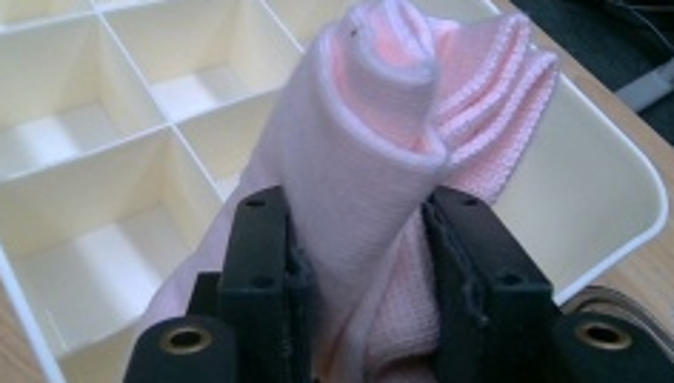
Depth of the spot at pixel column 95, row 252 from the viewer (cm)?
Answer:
Depth: 22.0 cm.
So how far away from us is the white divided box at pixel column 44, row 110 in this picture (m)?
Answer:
It's 0.243 m away.
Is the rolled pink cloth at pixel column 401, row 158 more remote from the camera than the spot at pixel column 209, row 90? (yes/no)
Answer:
no
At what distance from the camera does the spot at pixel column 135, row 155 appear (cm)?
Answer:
The camera is 20.5 cm from the spot at pixel column 135, row 155.
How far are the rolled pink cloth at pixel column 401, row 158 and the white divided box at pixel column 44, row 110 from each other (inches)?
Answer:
Approximately 8.2 in.
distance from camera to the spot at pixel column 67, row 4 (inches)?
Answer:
9.8 in from the camera.
